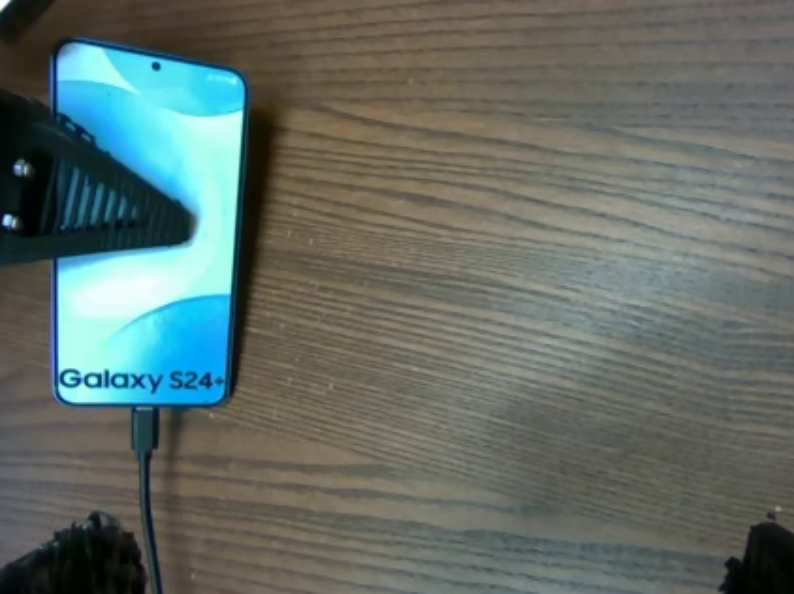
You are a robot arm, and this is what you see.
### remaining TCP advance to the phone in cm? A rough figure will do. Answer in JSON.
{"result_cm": 18}

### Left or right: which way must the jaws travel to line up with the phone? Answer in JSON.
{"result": "left"}

